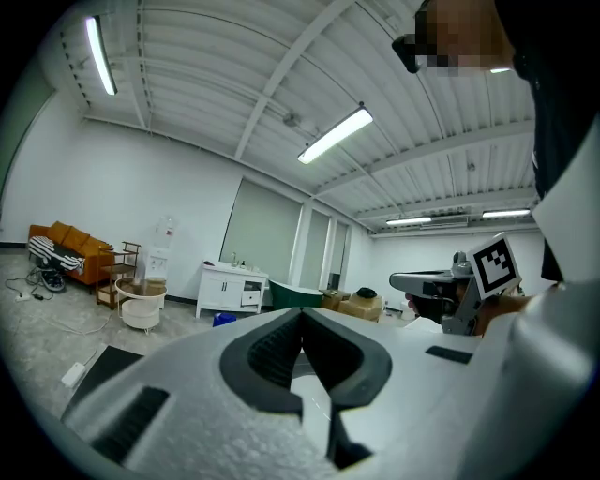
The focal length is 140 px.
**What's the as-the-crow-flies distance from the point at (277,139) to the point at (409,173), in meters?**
Close to 2.392 meters.

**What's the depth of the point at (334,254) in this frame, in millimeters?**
I'd say 4236 millimeters.

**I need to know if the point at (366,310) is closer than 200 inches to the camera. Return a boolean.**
True

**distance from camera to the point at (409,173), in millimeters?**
I'd say 2059 millimeters.

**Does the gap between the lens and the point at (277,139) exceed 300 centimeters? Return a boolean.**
False

